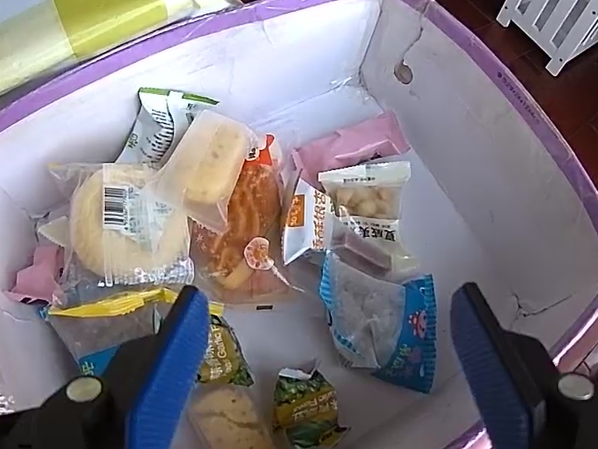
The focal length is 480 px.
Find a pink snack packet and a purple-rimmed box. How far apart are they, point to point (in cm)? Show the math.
Pink snack packet: at (373, 139), depth: about 34.3 cm
Purple-rimmed box: at (503, 209), depth: about 30.9 cm
Difference across the image: about 9.9 cm
Depth difference = 34.3 - 30.9 = 3.4 cm
Straight-line distance = sqrt(difference across the image^2 + depth difference^2) = sqrt(9.9^2 + 3.4^2) = 10.5 cm
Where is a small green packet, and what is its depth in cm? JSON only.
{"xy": [304, 398], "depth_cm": 24.7}
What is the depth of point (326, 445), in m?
0.244
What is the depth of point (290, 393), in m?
0.243
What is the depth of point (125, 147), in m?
0.291
